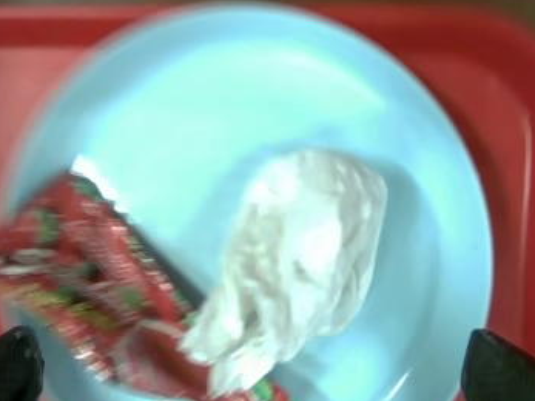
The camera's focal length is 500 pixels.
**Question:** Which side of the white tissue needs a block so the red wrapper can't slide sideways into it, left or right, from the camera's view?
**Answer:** left

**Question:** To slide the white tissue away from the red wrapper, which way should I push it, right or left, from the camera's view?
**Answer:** right

